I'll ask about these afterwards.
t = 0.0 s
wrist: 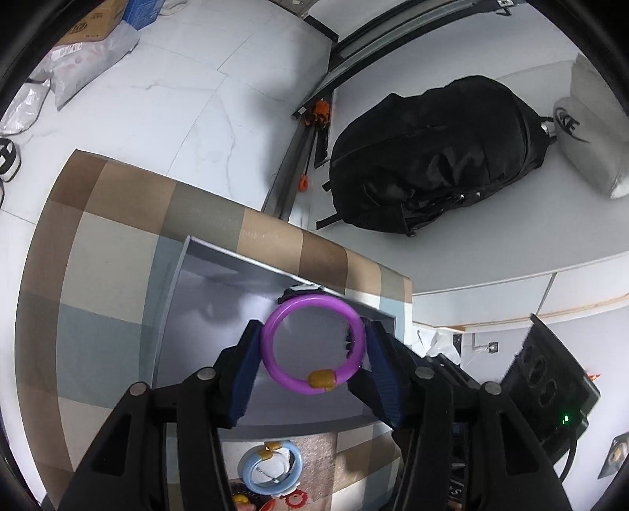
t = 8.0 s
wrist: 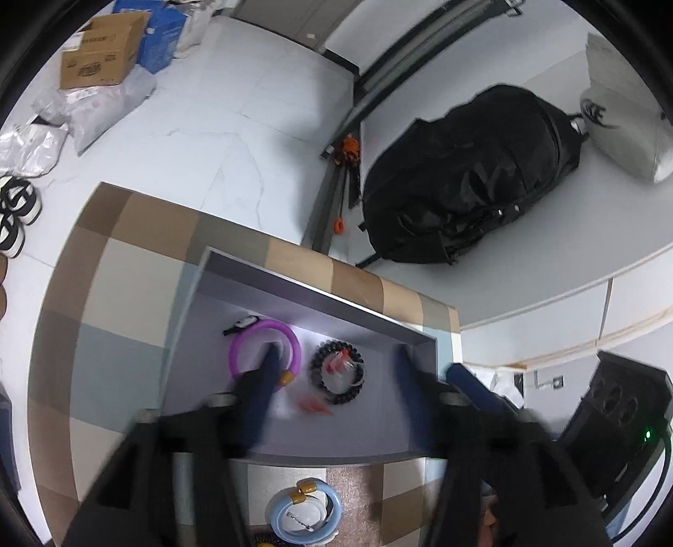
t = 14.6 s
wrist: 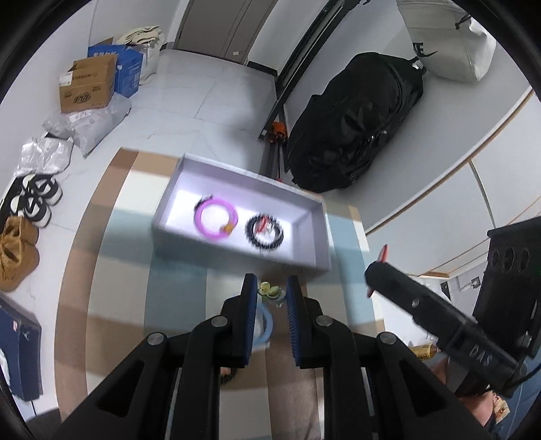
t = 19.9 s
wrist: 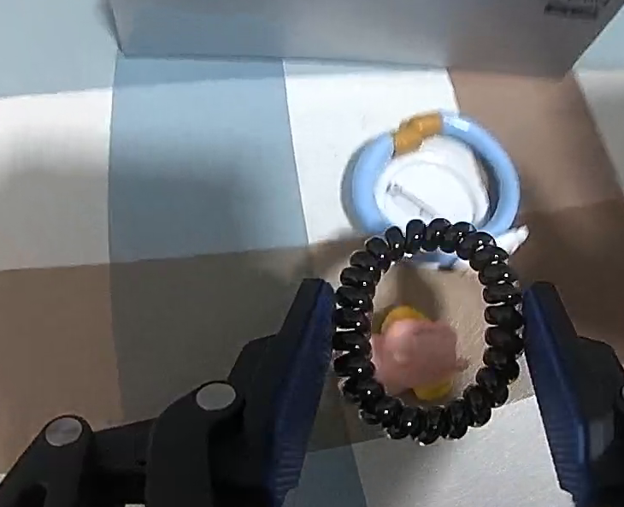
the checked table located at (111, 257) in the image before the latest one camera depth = 0.17 m
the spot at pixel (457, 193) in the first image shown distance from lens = 0.33 m
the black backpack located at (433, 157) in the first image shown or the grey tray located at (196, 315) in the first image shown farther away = the black backpack
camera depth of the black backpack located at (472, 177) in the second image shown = 0.32 m
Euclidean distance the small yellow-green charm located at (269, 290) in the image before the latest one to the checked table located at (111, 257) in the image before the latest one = 0.18 m
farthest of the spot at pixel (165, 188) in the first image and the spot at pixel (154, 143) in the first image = the spot at pixel (154, 143) in the first image
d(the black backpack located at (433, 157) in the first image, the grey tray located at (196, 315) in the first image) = 0.38 m
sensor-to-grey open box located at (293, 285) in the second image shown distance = 0.14 m
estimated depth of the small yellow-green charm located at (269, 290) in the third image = 0.12 m
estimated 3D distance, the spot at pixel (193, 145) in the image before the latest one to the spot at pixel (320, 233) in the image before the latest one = 0.86 m
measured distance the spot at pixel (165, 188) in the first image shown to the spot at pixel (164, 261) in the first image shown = 0.06 m
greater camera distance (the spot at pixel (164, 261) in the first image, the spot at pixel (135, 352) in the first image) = the spot at pixel (164, 261) in the first image
